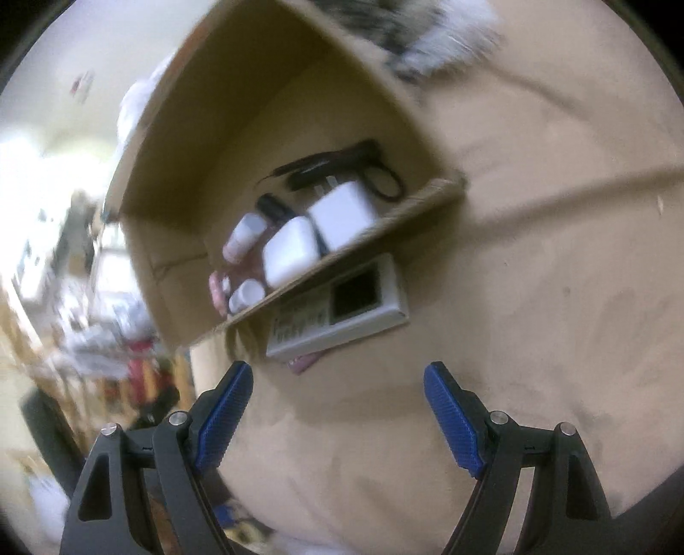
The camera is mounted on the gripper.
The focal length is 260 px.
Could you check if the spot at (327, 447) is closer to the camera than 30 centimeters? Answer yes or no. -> Yes.
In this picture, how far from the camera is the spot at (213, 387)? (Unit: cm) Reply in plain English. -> In this image, the depth of the spot at (213, 387) is roughly 31.9 centimeters.
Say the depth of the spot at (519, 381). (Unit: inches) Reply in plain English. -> In this image, the depth of the spot at (519, 381) is roughly 4.3 inches.
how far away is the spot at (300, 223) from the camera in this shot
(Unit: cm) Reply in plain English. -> The spot at (300, 223) has a depth from the camera of 17.3 centimeters.
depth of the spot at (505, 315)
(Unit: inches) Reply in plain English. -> The camera sees the spot at (505, 315) at a depth of 4.7 inches.
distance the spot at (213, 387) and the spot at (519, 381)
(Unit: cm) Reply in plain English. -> The distance separating the spot at (213, 387) and the spot at (519, 381) is roughly 35.1 centimeters.
